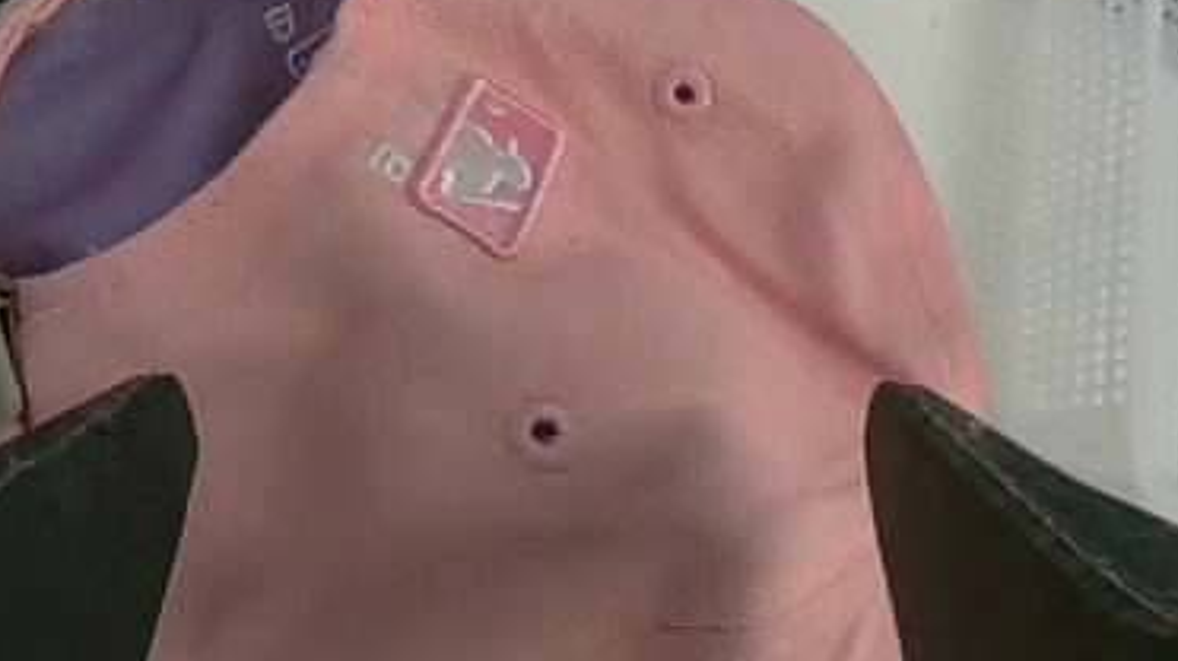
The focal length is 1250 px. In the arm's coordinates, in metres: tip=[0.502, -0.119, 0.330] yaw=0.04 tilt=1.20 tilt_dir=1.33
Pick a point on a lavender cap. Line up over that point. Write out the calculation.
Lavender cap: at (100, 100)
Where the gripper would land: (378, 434)
Gap right in the picture ≈ -0.037 m
Gap up in the picture ≈ 0.050 m
Picture right, in the arm's axes = (cos(yaw), sin(yaw)) = (cos(0.04), sin(0.04)) = (0.999, 0.040)
Picture up, in the arm's axes = (-sin(yaw), cos(yaw)) = (-0.040, 0.999)
Move = gap right × picture right + gap up × picture up = -0.037 × (0.999, 0.040) + 0.050 × (-0.040, 0.999) = (-0.039, 0.048) m
Target = tip + move = (0.502, -0.119) + (-0.039, 0.048) = (0.463, -0.071) m
Distance to move = √((-0.039)² + 0.048²) = 0.062 m
Already lined up (within 0.02 m)? 0.062 ≥ 0.02, so no
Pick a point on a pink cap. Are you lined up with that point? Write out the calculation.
Pink cap: at (531, 545)
Where the gripper would land: (378, 434)
Gap right in the picture ≈ 0.022 m
Gap up in the picture ≈ -0.016 m
Picture right, in the arm's axes = (cos(yaw), sin(yaw)) = (cos(0.04), sin(0.04)) = (0.999, 0.040)
Picture up, in the arm's axes = (-sin(yaw), cos(yaw)) = (-0.040, 0.999)
Move = gap right × picture right + gap up × picture up = 0.022 × (0.999, 0.040) + (-0.016) × (-0.040, 0.999) = (0.023, -0.015) m
Target = tip + move = (0.502, -0.119) + (0.023, -0.015) = (0.525, -0.134) m
Distance to move = √(0.023² + (-0.015)²) = 0.027 m
Lined up (within 0.02 m)? 0.027 ≥ 0.02, so no
